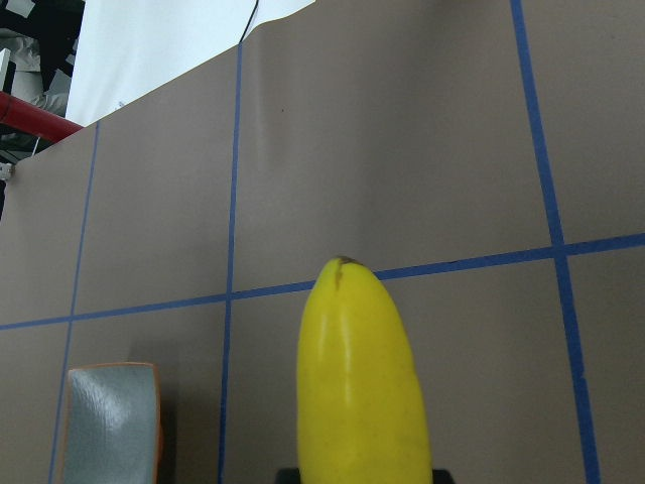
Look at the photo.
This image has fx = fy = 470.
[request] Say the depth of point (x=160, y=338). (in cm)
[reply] 68.5 centimeters
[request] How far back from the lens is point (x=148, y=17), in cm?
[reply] 115.0 centimeters
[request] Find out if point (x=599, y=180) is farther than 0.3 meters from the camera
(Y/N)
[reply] Y
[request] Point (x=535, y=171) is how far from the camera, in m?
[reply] 0.426 meters
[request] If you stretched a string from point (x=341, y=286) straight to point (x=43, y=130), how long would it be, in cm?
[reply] 115.1 centimeters
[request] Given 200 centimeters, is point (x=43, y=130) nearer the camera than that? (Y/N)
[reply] Y
